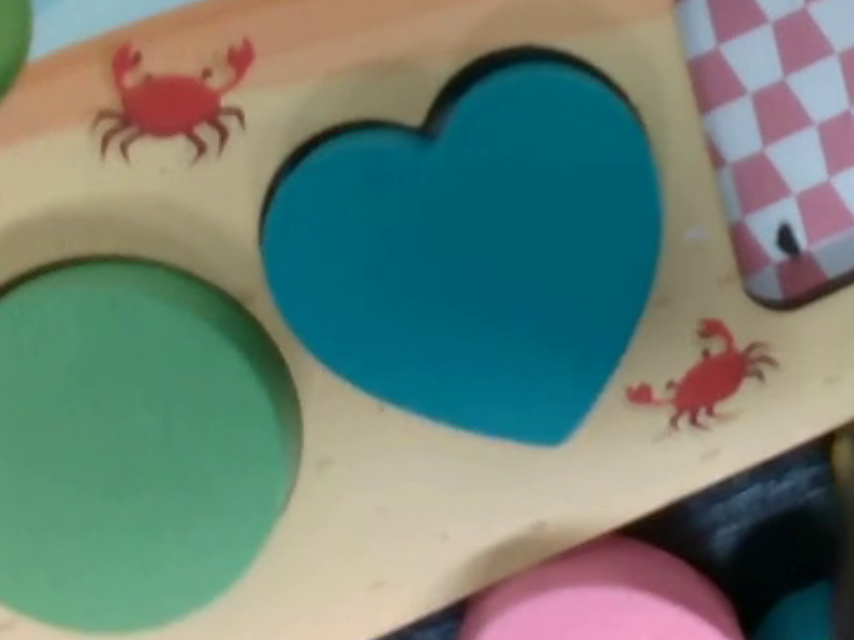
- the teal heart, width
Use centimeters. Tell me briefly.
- The teal heart: about 3.4 centimeters.
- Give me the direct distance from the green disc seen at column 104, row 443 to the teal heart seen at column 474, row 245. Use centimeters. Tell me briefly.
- ~3.8 centimeters
